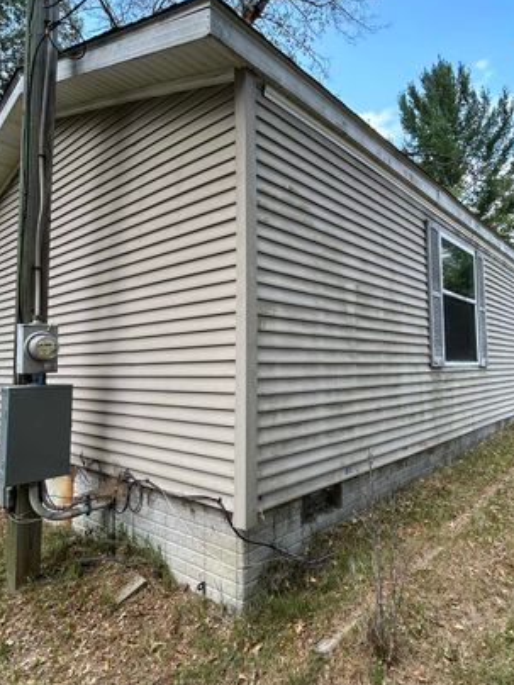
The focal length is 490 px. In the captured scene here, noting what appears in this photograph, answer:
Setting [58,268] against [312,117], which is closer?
[312,117]

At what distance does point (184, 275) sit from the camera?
11.0ft

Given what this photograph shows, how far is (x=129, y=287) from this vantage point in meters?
3.86

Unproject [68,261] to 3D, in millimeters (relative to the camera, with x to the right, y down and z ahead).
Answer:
(-1721, -748, 4610)

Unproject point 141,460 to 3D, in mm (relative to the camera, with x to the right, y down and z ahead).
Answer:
(-828, 854, 3635)

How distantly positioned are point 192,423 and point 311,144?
2215 mm

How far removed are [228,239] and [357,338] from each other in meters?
1.54

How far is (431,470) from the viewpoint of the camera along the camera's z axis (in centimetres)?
542

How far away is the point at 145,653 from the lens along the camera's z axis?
2.76m

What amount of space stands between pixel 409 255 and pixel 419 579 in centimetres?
312

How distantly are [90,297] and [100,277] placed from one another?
23 cm

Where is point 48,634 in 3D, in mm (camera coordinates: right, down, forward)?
(-1227, 1732, 3023)

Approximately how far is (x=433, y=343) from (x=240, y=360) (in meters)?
3.19

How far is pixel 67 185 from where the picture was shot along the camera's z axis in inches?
186

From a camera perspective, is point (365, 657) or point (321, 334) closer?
point (365, 657)

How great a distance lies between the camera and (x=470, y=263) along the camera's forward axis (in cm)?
666

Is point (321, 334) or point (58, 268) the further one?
point (58, 268)

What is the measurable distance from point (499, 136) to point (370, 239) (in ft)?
69.6

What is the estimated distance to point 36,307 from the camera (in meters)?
3.52

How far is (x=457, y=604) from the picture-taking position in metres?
2.93

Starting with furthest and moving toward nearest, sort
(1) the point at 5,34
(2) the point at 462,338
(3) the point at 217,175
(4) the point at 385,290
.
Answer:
1. (1) the point at 5,34
2. (2) the point at 462,338
3. (4) the point at 385,290
4. (3) the point at 217,175

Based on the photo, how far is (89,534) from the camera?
13.4ft

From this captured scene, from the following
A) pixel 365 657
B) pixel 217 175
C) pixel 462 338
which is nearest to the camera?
pixel 365 657
